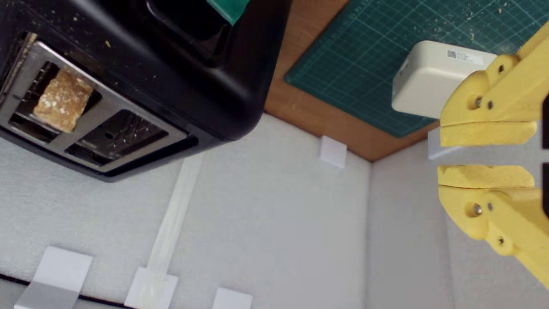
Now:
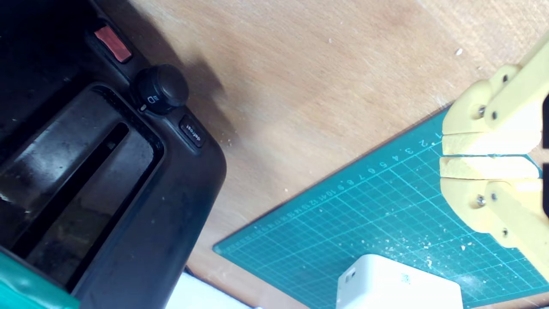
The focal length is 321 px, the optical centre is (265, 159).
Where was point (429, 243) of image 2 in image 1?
[471, 14]
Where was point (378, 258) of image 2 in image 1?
[429, 42]
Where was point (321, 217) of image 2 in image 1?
[378, 10]
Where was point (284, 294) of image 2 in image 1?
[346, 113]
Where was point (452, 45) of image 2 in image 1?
out of view
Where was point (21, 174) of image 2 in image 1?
out of view
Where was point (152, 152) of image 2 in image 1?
out of view
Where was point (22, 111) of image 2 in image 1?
out of view
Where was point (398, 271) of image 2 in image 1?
[446, 49]
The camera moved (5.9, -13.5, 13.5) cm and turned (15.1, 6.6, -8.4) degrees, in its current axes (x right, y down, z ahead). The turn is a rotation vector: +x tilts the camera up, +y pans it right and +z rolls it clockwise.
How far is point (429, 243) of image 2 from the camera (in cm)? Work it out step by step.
In image 1: (471, 14)
Lens distortion: small
Without the rotation = (471, 14) rotated by (-15.1, -6.6, 8.4) degrees = (422, 137)
Shift in y = 137 - 243 = -106 px
Pixels from centre = 137 - 159 = -22 px
Depth = (focal length × move down - pixels from centre × move ahead) / shift = (321 × (-13.5) - (-22) × 13.5) / (-106) = (-4333.5 - (-297)) / (-106) = -4036.5 / (-106) = 38.1 cm
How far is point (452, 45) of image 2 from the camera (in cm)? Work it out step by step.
In image 1: out of view, so can't triangulate
Depth by eye ≈ 23.2 cm
